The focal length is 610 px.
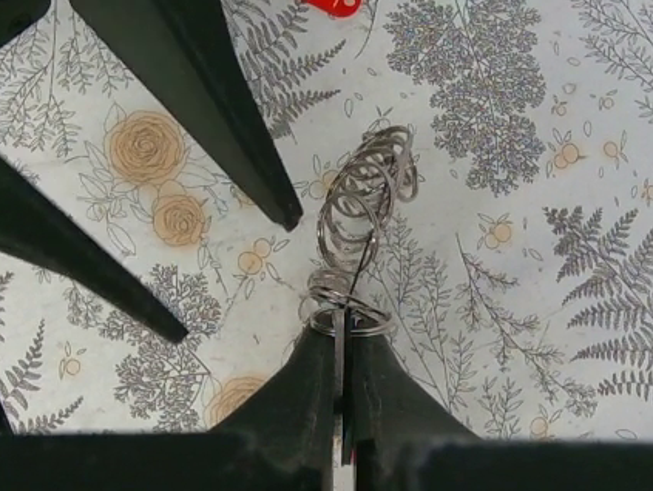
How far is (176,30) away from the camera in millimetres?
110

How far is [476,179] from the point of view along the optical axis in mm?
325

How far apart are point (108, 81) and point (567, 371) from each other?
0.286 metres

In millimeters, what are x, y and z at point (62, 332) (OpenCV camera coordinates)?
(-132, 44, 305)

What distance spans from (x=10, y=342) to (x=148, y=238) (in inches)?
3.33

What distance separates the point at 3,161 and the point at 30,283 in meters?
0.230

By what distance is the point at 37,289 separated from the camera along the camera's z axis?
1.006 feet

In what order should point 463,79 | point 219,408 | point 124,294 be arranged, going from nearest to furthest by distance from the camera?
point 124,294
point 219,408
point 463,79

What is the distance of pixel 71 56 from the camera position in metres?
0.318

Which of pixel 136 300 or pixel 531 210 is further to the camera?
pixel 531 210

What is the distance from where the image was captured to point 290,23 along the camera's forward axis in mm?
326

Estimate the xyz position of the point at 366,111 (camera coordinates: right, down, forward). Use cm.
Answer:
(2.2, -7.1, 32.4)

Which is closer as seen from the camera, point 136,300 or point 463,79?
point 136,300

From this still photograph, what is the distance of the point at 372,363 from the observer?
10.7 centimetres

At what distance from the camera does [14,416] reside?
301mm

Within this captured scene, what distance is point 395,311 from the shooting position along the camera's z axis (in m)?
0.316

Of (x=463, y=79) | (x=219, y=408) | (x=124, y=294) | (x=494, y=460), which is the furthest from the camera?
(x=463, y=79)

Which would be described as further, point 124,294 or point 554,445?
point 124,294

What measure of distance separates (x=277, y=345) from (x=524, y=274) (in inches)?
5.38

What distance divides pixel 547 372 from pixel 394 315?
0.088 m

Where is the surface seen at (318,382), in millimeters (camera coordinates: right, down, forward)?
(-1, 22, 99)

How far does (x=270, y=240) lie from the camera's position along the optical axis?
315 millimetres

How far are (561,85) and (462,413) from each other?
0.616ft
